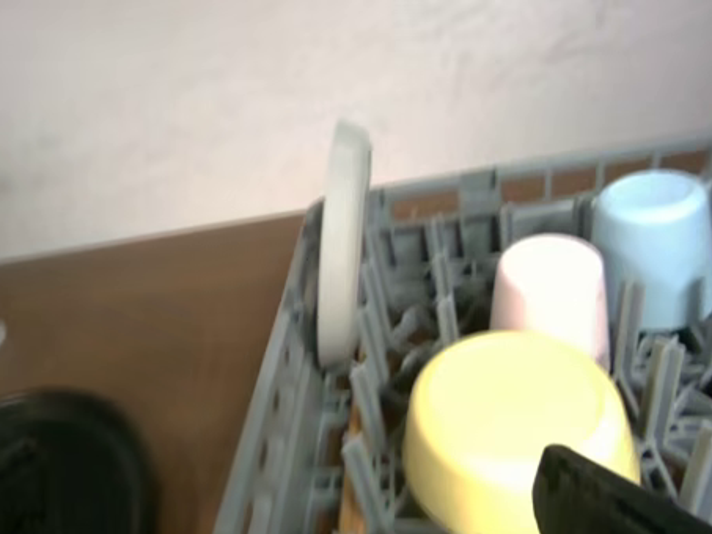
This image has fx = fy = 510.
Operator: What's the approach distance from the fingertips to the grey rack near <282, 508>?
Robot: 13 cm
Operator: how much distance between gripper fingers and the cup near <550, 267>
Robot: 26 cm
Operator: how much up/down does the arm need to go, in the gripper frame, to face the grey rack near <282, 508> straight on
Robot: 16 cm down
